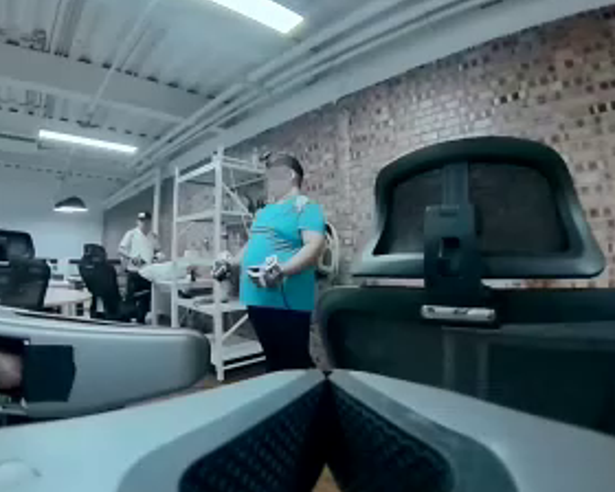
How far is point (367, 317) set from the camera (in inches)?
19.78

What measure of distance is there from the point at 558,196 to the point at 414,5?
220.1cm

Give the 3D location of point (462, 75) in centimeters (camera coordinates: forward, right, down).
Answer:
(189.4, 103.5, -112.5)

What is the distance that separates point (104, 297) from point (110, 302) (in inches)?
3.59

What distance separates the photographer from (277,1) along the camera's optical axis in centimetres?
155.7

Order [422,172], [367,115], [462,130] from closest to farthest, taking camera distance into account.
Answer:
1. [422,172]
2. [462,130]
3. [367,115]

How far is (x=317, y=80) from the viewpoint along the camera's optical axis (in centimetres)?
288.9

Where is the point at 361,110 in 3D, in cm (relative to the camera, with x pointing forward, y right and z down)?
(252.9, 43.5, -109.9)

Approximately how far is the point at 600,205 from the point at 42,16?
173.28 inches

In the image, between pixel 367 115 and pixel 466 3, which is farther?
pixel 367 115

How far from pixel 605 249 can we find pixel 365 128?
6.057ft

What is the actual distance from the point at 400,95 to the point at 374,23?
0.584 metres

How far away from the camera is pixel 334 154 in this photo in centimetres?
272.8

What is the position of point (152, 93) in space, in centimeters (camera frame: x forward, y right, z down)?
(351.1, -187.4, -177.0)

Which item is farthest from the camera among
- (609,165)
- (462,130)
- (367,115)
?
(367,115)

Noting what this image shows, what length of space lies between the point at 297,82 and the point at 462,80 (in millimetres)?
1461

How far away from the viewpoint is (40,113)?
13.184 ft

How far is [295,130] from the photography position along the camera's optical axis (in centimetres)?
311.6

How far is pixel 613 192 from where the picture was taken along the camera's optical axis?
4.254ft

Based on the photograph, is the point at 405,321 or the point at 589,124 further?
the point at 589,124

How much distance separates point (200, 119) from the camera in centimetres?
375.2

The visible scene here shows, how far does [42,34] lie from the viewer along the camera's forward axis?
2.350 m

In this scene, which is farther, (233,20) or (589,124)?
(233,20)
